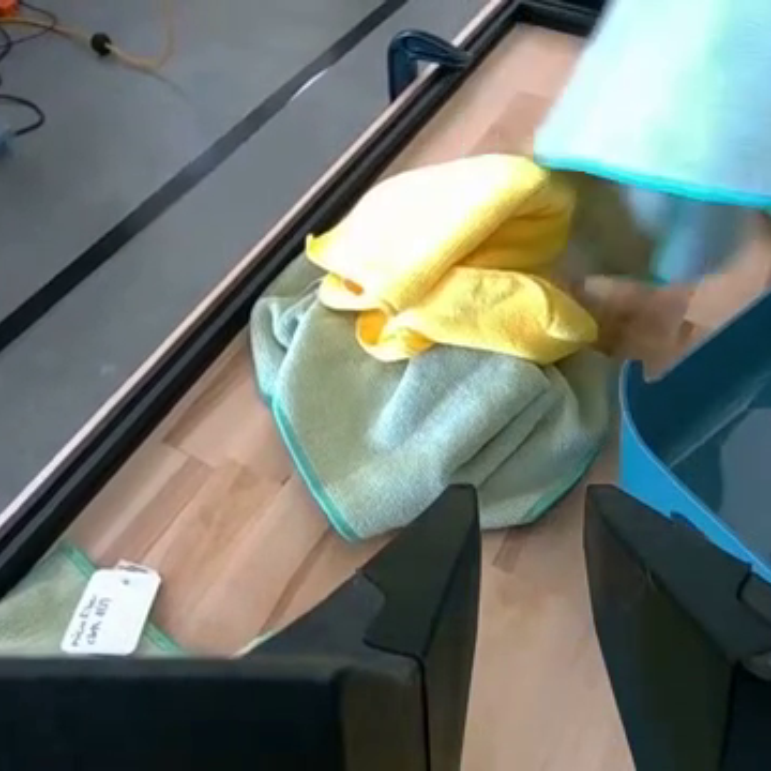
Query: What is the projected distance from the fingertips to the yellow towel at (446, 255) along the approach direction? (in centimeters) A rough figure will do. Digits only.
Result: 29
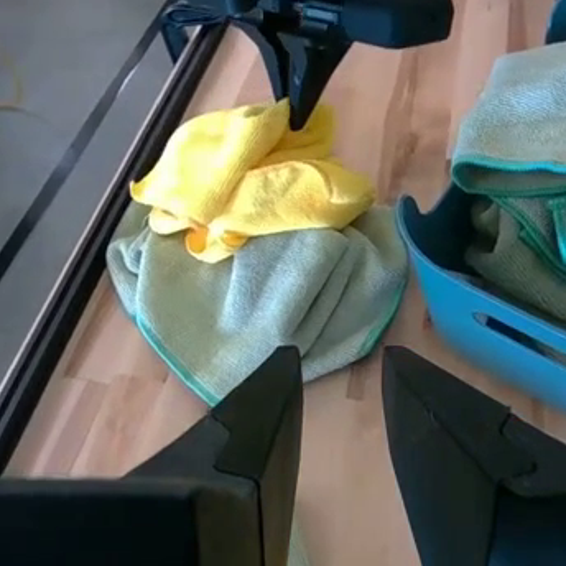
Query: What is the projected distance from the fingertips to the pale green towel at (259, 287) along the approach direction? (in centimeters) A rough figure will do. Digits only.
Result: 26
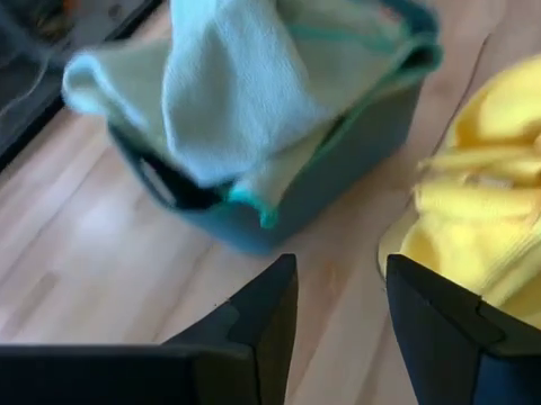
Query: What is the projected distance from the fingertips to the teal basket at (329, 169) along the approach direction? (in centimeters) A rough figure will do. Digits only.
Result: 19
